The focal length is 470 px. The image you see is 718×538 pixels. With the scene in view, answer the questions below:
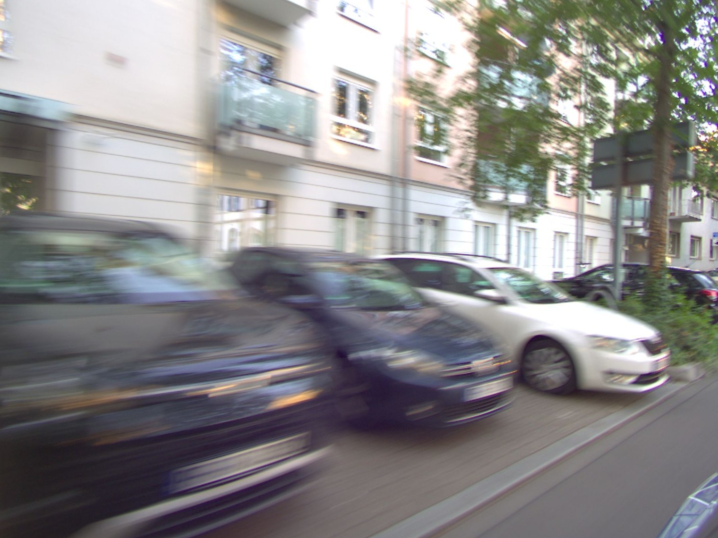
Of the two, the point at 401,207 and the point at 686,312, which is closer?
the point at 686,312

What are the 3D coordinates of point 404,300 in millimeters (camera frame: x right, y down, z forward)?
(472, 319, 5049)

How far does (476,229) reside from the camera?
606 inches

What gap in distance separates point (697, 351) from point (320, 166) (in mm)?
7453

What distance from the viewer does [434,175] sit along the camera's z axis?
13367mm

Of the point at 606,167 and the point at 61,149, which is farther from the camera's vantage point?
the point at 606,167

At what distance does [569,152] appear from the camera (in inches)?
480

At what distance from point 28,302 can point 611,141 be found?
1081cm

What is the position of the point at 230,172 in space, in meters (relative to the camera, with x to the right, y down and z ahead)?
(-2.52, -1.83, 9.01)

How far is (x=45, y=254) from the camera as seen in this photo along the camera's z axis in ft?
11.9

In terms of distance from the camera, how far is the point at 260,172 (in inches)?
373

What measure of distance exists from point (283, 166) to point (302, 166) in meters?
0.47

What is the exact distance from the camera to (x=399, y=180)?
489 inches

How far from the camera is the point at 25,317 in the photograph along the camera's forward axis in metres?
2.14

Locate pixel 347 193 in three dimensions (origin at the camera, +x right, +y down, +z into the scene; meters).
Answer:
(-0.29, -1.74, 11.16)

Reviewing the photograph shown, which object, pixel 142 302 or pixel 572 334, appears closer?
pixel 142 302

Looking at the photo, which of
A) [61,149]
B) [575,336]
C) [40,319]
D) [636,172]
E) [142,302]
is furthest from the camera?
[636,172]

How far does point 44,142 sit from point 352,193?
20.9 ft

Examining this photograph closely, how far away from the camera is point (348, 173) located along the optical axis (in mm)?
11131

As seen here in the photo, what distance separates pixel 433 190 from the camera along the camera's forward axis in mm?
13444

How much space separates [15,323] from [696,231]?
39.2 m

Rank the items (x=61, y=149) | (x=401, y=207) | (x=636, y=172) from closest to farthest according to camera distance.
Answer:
1. (x=61, y=149)
2. (x=636, y=172)
3. (x=401, y=207)

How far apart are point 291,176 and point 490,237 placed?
27.7 feet
